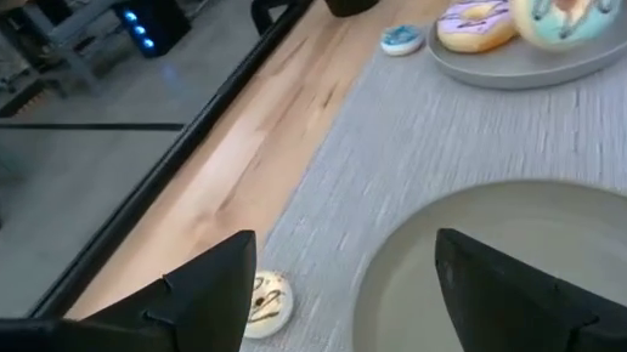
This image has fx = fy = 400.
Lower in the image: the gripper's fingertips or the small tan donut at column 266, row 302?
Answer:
The small tan donut at column 266, row 302 is lower in the image.
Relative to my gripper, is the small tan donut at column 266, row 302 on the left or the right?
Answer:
Left for the small tan donut at column 266, row 302.
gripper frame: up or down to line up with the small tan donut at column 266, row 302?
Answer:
Move down.
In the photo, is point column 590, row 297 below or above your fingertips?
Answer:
Point column 590, row 297 appears below the fingertips in the photo.
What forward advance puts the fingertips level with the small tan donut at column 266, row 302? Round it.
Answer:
It's 0.13 meters.
